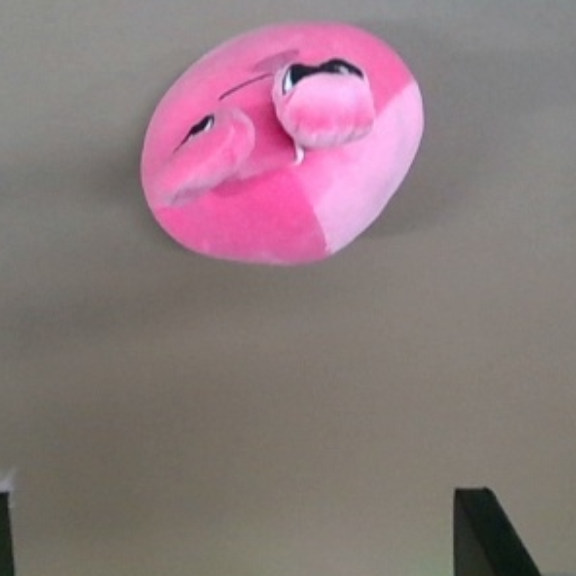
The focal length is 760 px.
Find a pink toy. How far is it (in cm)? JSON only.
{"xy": [281, 144], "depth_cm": 40.7}
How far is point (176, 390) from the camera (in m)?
0.62
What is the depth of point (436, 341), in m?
0.60
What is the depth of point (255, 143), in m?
0.40
